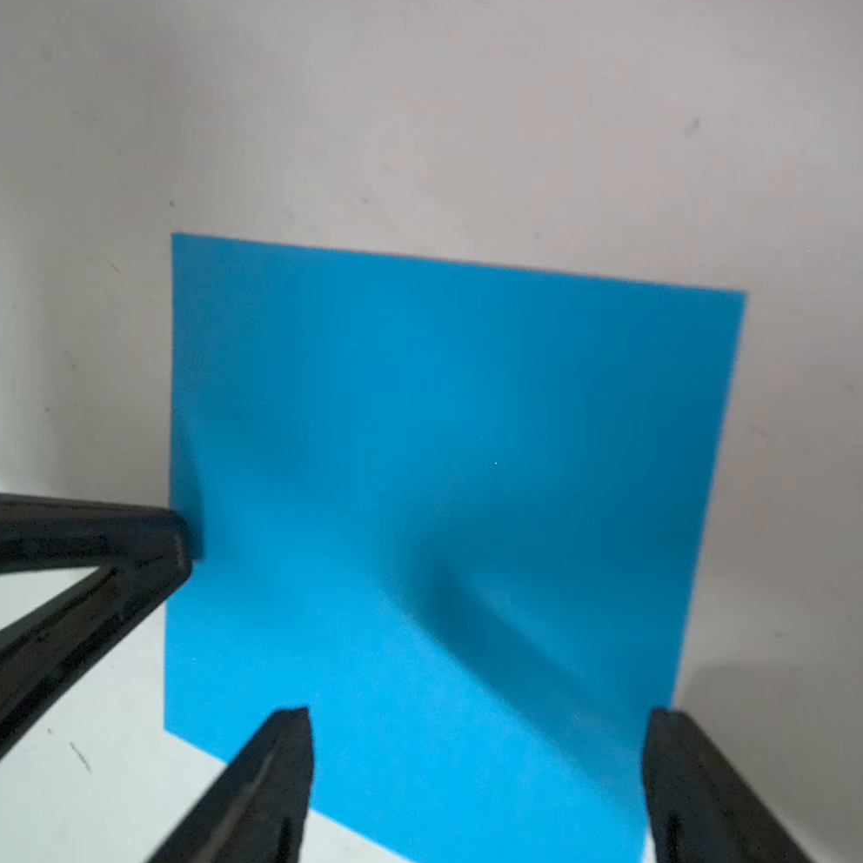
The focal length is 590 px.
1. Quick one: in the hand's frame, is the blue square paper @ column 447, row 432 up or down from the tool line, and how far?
up by 1.4 inches
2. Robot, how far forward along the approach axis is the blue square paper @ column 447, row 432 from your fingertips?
approximately 1.4 inches
